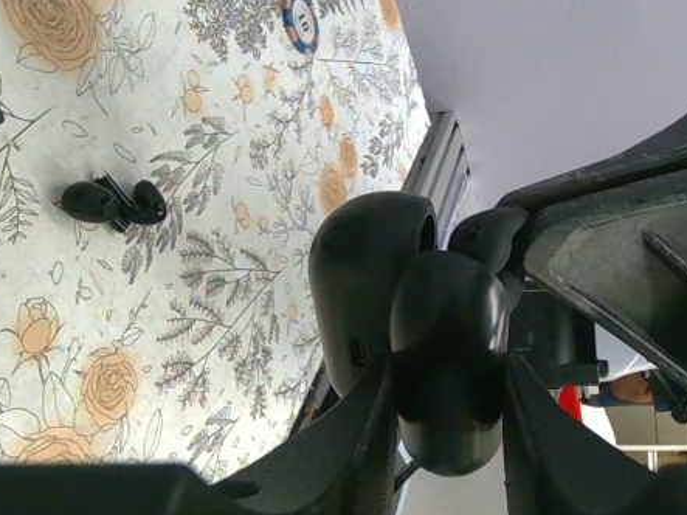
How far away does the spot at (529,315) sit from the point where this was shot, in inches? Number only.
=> 17.2
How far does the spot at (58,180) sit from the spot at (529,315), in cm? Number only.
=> 29.4
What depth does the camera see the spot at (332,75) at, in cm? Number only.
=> 47.0
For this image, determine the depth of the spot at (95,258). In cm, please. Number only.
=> 27.4
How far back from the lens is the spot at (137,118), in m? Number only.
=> 0.302
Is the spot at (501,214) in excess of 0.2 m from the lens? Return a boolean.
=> false
